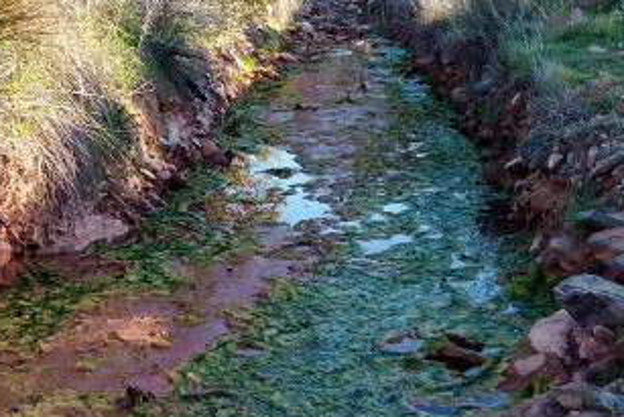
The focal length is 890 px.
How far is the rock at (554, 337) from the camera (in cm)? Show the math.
Edge pixels: (560, 310), (560, 359)
True span ~ 28.2 cm
Span in pixels = 359 - 310 = 49 px
Distance from the camera = focal length * true span / span in pixels = 890 * 28.2 / 49 = 512.2 cm
